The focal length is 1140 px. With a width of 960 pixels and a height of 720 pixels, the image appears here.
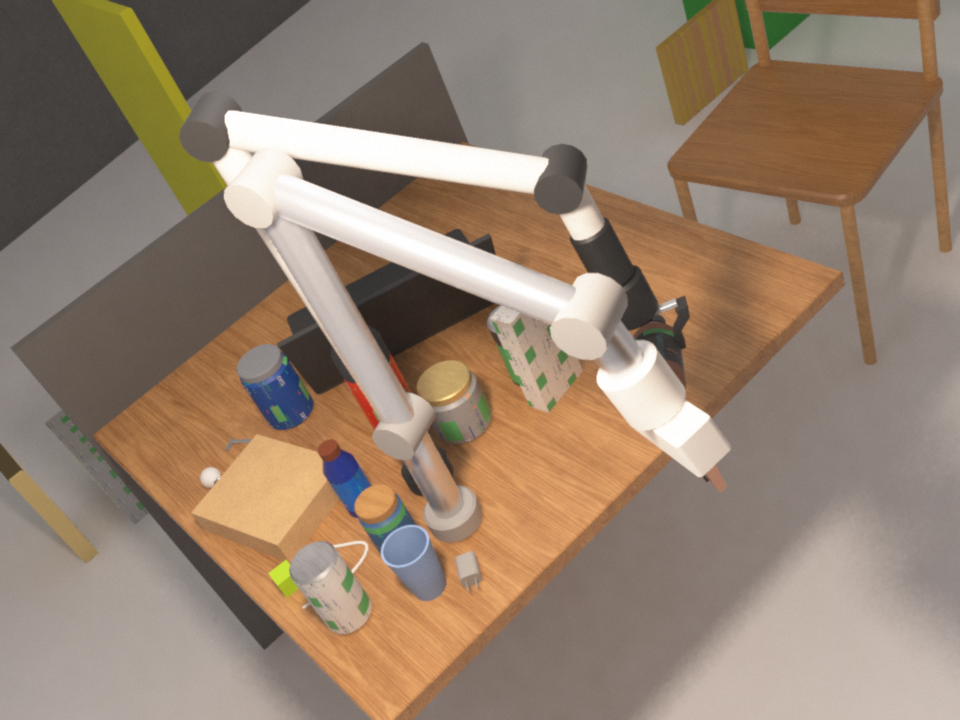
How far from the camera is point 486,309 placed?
187.4 cm

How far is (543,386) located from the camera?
1.627 meters

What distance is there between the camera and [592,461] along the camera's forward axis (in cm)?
155.7

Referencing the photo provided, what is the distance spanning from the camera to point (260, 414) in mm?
1876

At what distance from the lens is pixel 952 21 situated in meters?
3.237

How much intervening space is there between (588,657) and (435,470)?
2.774 feet

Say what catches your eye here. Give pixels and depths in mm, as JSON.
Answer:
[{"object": "bulb", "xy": [210, 477], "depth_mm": 1761}, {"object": "bottle", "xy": [343, 474], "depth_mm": 1571}]

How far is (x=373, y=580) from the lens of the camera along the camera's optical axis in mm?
1536

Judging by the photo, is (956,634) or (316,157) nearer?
(316,157)

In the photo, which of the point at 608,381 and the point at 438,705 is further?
the point at 438,705

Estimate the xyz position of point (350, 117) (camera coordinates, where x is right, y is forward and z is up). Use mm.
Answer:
(-240, 2099, 449)

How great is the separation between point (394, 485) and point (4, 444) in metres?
2.089

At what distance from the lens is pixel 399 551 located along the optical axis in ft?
4.837

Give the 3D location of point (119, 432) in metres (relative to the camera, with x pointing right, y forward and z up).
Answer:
(-0.626, 1.972, -0.126)

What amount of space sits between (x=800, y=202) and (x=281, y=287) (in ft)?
4.719

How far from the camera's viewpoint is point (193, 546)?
7.266ft

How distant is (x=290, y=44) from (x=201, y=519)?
11.187 feet

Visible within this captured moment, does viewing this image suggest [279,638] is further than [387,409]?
Yes
